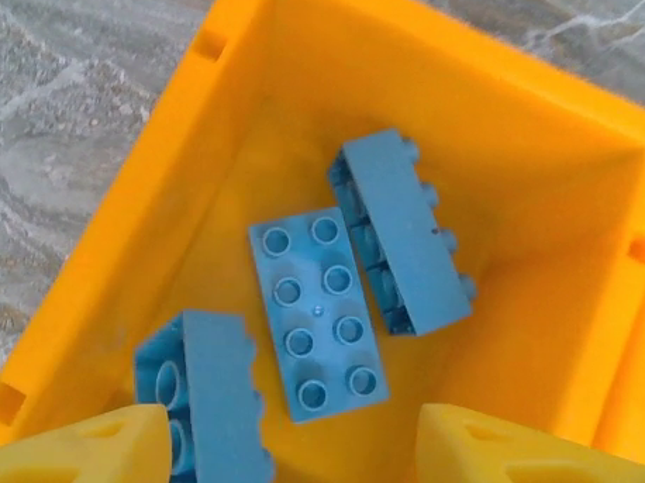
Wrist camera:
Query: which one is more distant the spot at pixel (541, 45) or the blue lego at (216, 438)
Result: spot at pixel (541, 45)
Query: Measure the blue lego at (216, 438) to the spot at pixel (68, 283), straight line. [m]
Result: 0.045
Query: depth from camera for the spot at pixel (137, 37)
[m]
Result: 0.205
